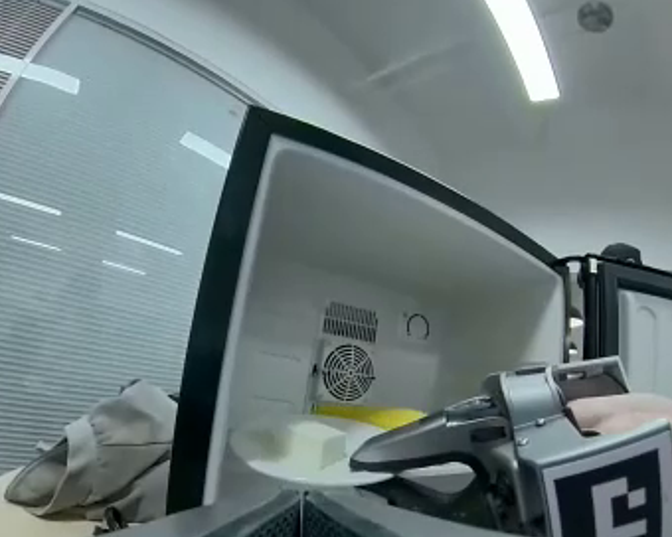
- pixel x=327, y=224 depth from viewpoint (inches): 11.8
- pixel x=44, y=346 rearward offset from pixel x=572, y=287 (inches): 14.1
- relative depth pixel x=518, y=154 wrt pixel x=518, y=233 (inches): 101.4
- further back: pixel x=192, y=462 or pixel x=522, y=149: pixel x=522, y=149
